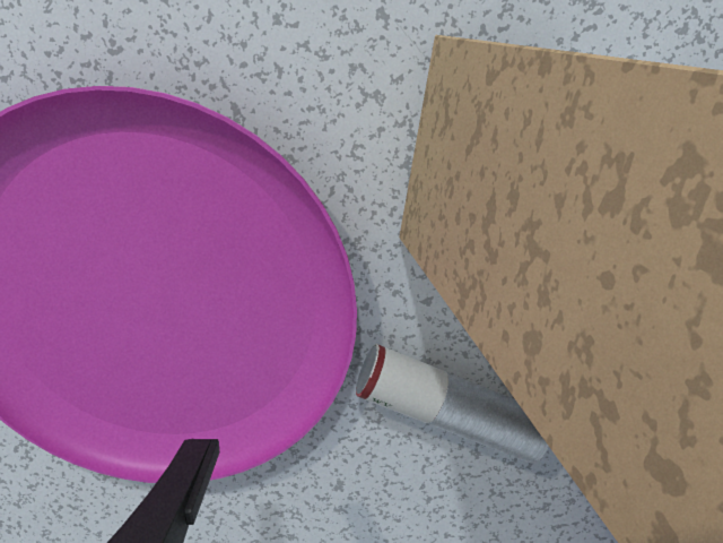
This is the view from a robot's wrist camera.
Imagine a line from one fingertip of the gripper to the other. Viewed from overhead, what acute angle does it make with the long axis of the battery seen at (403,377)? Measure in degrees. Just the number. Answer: 23
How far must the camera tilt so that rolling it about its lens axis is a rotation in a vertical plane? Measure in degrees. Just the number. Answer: 67
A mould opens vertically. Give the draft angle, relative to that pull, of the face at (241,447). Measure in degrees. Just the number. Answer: 59
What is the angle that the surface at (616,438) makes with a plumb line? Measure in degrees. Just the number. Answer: 12
